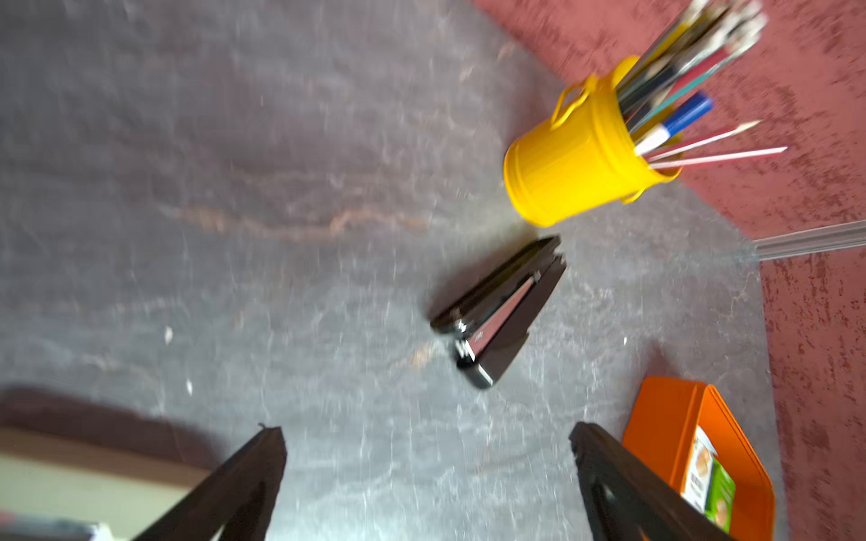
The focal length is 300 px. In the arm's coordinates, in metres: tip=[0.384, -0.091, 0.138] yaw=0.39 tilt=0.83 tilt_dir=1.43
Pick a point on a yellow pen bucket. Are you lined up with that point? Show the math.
Yellow pen bucket: at (573, 167)
Where the gripper would land if lowered vertically: (338, 389)
Error right in the picture ≈ 0.161 m
Error up in the picture ≈ 0.159 m
Picture right, in the arm's axes = (cos(yaw), sin(yaw)) = (cos(0.39), sin(0.39)) = (0.925, 0.380)
Picture up, in the arm's axes = (-sin(yaw), cos(yaw)) = (-0.380, 0.925)
Move = error right × picture right + error up × picture up = 0.161 × (0.925, 0.380) + 0.159 × (-0.380, 0.925) = (0.089, 0.208) m
Goal = tip + move = (0.384, -0.091) + (0.089, 0.208) = (0.473, 0.117) m
Length of the move = √(0.089² + 0.208²) = 0.226 m
Lined up (within 0.02 m)? 0.226 ≥ 0.02, so no
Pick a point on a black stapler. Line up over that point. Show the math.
Black stapler: at (488, 320)
Where the gripper would land if lowered vertically: (338, 389)
Error right in the picture ≈ 0.109 m
Error up in the picture ≈ 0.044 m
Picture right, in the arm's axes = (cos(yaw), sin(yaw)) = (cos(0.39), sin(0.39)) = (0.925, 0.380)
Picture up, in the arm's axes = (-sin(yaw), cos(yaw)) = (-0.380, 0.925)
Move = error right × picture right + error up × picture up = 0.109 × (0.925, 0.380) + 0.044 × (-0.380, 0.925) = (0.084, 0.082) m
Goal = tip + move = (0.384, -0.091) + (0.084, 0.082) = (0.468, -0.009) m
Length of the move = √(0.084² + 0.082²) = 0.117 m
Lined up before the move (within 0.02 m)? 0.117 ≥ 0.02, so no
